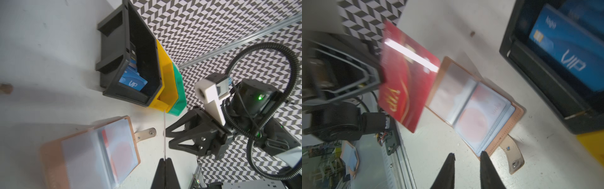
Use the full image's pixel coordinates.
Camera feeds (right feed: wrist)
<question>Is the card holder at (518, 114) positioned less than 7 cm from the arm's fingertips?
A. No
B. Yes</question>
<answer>A</answer>
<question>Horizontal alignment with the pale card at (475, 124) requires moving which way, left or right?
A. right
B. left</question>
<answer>A</answer>
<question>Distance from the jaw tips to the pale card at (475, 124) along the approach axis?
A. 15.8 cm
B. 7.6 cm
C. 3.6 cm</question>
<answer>B</answer>
